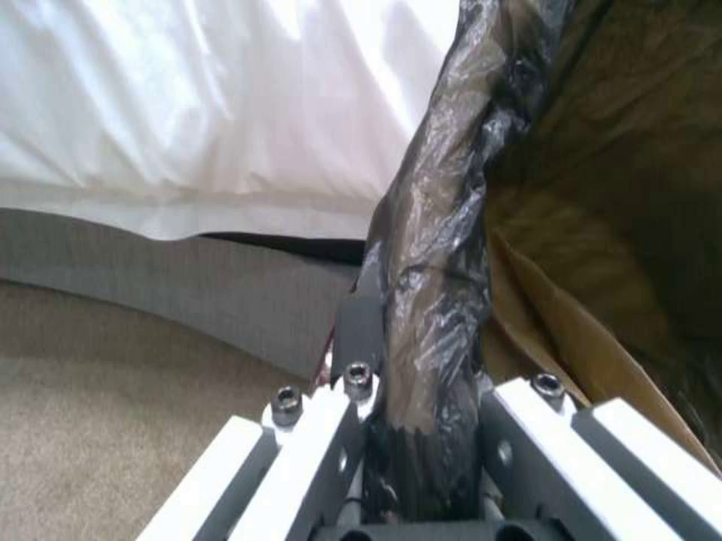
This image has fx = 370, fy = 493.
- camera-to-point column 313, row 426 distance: 3.4 in
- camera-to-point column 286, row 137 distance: 11.2 in
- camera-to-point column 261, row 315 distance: 21.1 in
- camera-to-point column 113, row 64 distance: 9.8 in
